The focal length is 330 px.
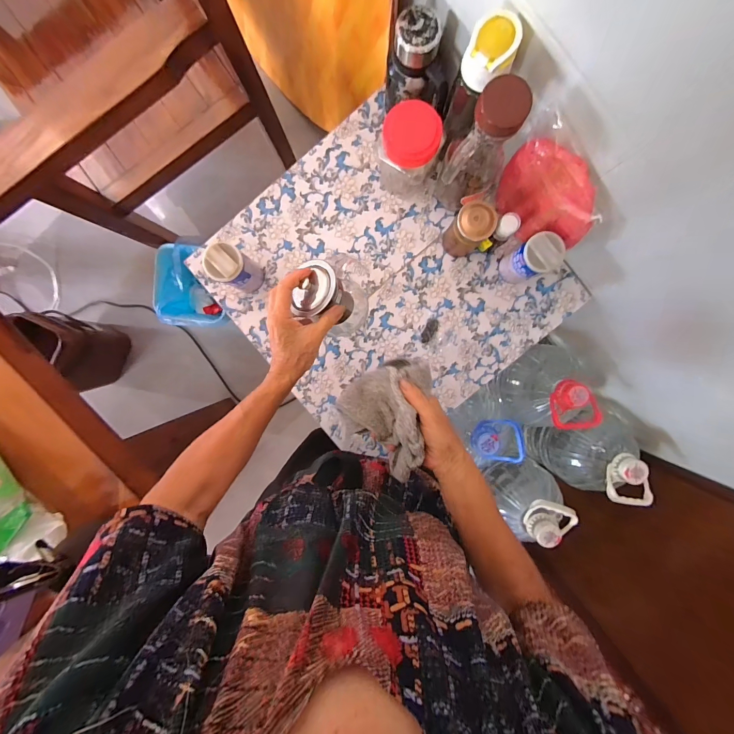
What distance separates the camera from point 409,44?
0.494 metres

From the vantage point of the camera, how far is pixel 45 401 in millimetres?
548

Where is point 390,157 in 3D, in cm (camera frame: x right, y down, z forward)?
(3.9, -34.9, 55.4)

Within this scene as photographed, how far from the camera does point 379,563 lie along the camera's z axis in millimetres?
281

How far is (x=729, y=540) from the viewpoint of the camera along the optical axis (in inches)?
29.65

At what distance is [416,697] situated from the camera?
0.591 feet

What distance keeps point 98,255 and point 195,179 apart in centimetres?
44.6

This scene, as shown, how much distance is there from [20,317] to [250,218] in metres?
0.837

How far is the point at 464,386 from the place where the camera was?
68.5 centimetres

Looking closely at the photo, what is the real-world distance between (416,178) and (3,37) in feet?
3.591

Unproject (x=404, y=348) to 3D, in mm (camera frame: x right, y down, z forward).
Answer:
(78, -39, 680)

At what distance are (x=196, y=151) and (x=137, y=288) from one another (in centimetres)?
67.5

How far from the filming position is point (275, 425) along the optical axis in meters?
1.426

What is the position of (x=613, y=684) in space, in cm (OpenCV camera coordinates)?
(18.0, 23.2, 24.3)

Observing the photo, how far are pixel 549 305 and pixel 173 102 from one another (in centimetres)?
96.0

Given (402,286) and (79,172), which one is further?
(79,172)

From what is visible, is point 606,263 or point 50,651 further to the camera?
point 606,263

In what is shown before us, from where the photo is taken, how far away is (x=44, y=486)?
1.858ft

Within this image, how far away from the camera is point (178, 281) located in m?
0.996

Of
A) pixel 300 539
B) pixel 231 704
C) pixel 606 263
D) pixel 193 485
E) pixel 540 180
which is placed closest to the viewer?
pixel 231 704

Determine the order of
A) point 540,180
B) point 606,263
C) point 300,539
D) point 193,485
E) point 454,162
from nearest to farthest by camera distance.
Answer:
point 300,539
point 193,485
point 454,162
point 540,180
point 606,263

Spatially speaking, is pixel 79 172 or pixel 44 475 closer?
pixel 44 475

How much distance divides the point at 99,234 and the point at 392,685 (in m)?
1.524
